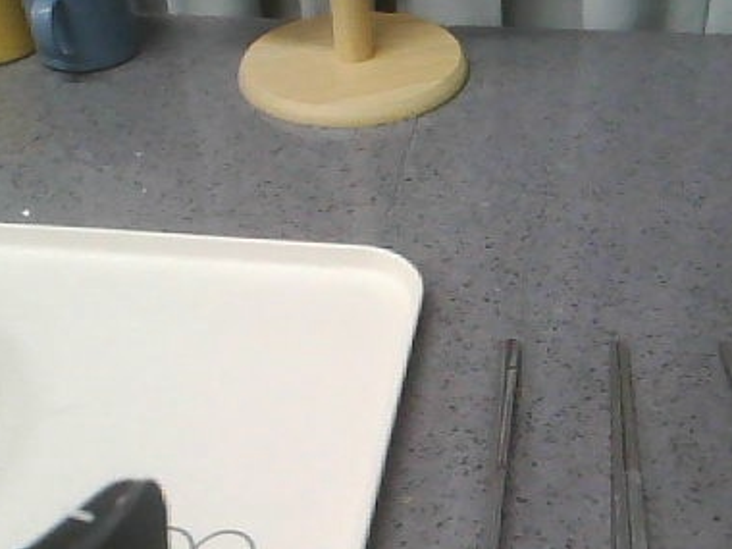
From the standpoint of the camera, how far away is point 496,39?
2.159 feet

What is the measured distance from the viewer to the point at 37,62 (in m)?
0.66

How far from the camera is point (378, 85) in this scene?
23.13 inches

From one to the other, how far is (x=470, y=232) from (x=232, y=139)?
16.8 centimetres

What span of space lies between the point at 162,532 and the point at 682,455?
0.28 metres

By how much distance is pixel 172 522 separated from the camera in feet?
1.15

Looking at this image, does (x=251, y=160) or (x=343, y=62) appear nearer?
(x=251, y=160)

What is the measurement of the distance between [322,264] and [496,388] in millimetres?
113

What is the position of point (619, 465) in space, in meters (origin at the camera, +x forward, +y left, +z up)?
(0.352, -0.096, -0.072)

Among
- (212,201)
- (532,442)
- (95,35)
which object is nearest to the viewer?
(532,442)

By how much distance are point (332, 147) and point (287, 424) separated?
0.22 m

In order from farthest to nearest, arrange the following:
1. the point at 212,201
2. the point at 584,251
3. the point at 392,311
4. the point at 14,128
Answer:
1. the point at 14,128
2. the point at 212,201
3. the point at 584,251
4. the point at 392,311

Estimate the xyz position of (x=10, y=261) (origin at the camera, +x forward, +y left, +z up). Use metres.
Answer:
(0.478, 0.170, 0.006)

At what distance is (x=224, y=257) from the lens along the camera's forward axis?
0.47 meters

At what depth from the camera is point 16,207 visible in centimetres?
52.0

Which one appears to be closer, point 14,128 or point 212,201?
point 212,201

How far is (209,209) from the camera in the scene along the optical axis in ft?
1.67

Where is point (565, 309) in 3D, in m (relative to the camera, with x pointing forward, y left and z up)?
(0.427, -0.091, -0.016)

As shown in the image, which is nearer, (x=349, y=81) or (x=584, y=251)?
(x=584, y=251)

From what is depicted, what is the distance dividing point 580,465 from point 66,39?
17.70 inches

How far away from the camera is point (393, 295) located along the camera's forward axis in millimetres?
438

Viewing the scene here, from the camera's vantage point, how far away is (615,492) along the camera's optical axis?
1.127ft

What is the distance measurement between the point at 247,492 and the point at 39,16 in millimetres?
389
